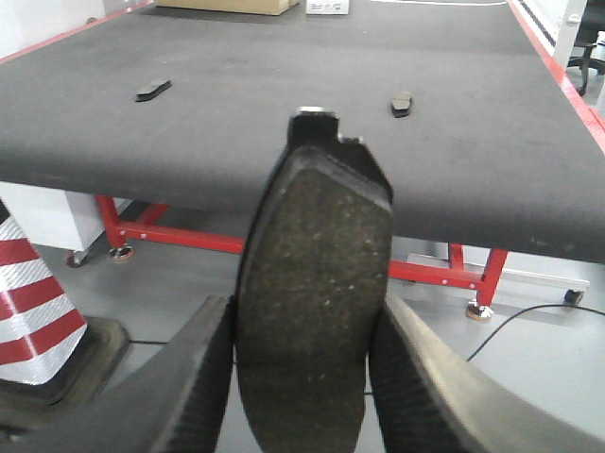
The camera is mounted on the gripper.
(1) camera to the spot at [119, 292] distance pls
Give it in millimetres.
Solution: 1673 mm
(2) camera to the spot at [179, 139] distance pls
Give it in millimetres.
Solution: 788 mm
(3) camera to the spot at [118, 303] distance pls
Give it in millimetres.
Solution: 1626 mm
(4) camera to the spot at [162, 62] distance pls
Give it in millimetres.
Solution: 1114 mm
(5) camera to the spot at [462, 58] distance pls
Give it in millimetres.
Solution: 1143 mm
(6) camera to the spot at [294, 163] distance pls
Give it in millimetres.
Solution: 105 mm
